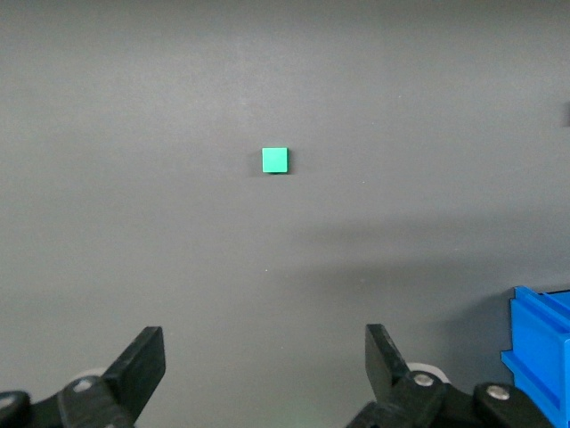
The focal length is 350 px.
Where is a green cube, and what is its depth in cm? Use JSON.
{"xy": [273, 156], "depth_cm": 51.2}
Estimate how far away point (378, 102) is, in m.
0.51
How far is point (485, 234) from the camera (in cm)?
54.3
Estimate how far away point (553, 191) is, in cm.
52.7
